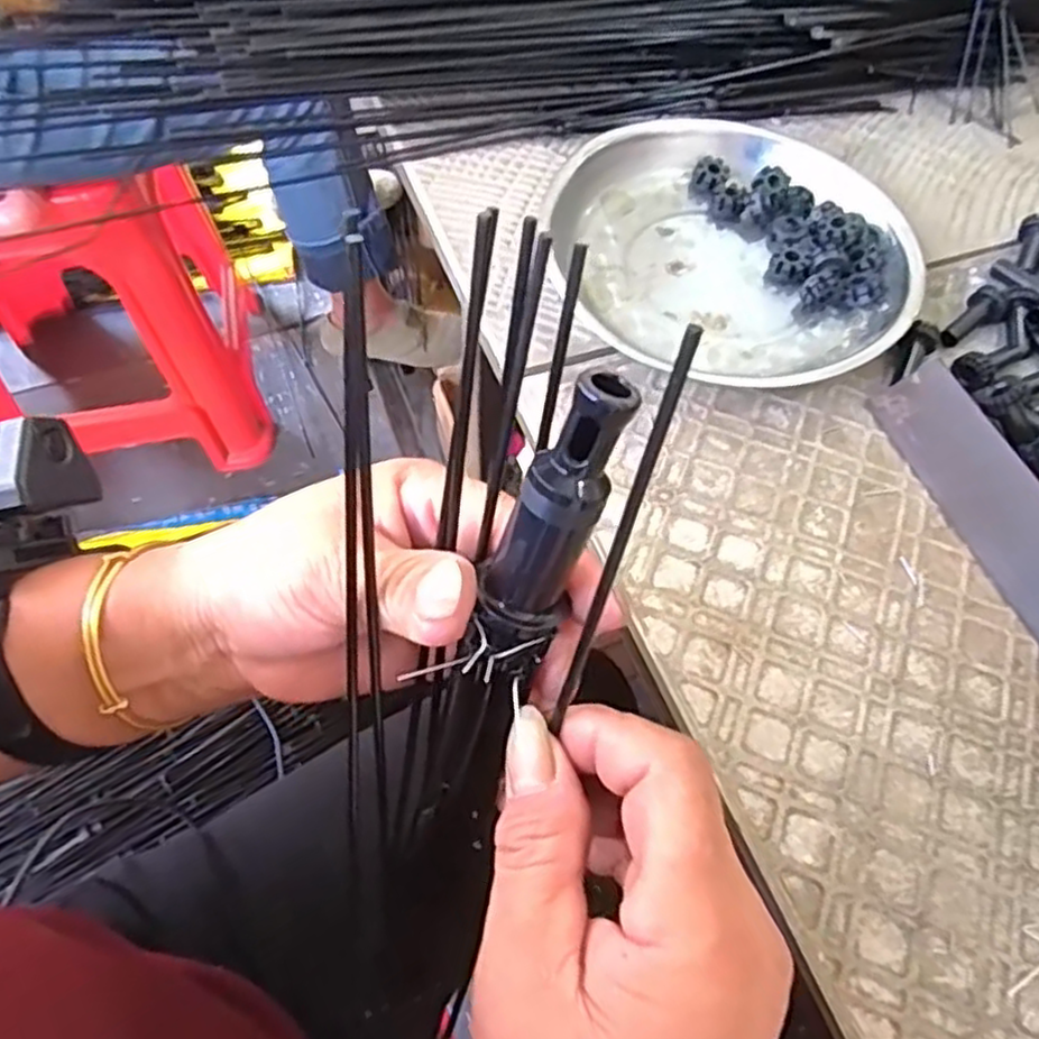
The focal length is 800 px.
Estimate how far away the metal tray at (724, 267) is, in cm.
41.4
